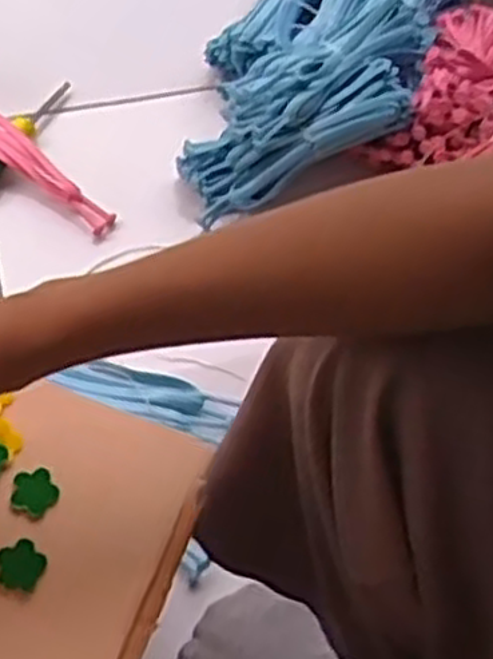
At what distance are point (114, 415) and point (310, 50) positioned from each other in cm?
46.6

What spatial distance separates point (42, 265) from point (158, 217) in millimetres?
112

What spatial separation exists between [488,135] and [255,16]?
24.6 cm

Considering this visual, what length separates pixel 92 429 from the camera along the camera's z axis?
0.472 m

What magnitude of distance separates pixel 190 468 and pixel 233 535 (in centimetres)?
10.6

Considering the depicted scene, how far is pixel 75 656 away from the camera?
42.8 cm

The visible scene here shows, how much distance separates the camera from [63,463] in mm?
464

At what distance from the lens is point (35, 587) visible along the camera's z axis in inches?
17.22

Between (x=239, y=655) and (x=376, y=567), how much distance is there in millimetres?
283

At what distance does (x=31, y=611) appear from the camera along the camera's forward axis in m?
0.433

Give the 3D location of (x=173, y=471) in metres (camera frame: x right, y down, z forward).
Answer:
(-0.037, 0.069, 0.468)

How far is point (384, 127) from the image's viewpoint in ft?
2.654

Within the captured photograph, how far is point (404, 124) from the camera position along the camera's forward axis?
81.2cm

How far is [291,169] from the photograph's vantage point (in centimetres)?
81.8

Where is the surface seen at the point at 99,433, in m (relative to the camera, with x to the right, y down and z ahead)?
(-0.074, 0.052, 0.471)

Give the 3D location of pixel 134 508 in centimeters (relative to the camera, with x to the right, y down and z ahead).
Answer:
(-5.5, 8.6, 45.9)

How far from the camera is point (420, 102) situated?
83.1 cm

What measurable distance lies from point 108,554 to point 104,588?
0.016m
